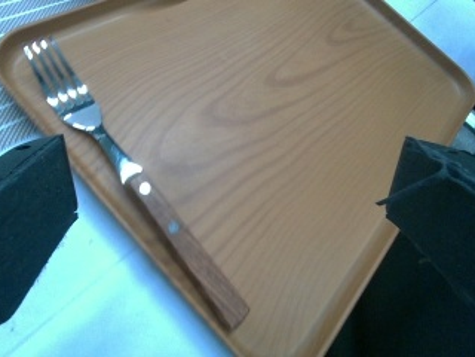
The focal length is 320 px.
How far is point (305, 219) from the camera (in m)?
0.217
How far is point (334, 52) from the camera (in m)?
0.306
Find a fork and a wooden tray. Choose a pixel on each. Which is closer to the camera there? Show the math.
Fork: at (71, 103), depth ≈ 20.0 cm
Wooden tray: at (264, 95), depth ≈ 25.5 cm
Compare the depths: 20.0 < 25.5
Answer: fork
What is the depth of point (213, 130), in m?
0.225
